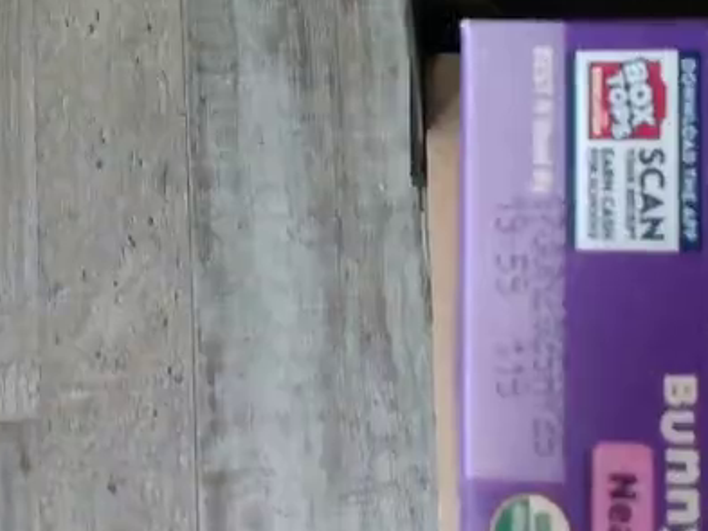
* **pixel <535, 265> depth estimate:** 131 mm.
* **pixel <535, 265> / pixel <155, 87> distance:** 310 mm.
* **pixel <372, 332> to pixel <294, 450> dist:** 52 mm.
